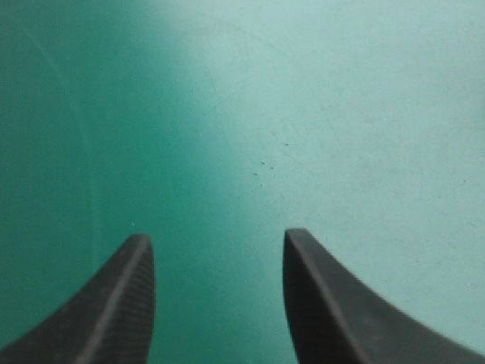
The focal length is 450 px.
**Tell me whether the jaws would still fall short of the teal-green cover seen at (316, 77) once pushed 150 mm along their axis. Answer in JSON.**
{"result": true}

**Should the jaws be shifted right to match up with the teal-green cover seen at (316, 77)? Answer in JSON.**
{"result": true}

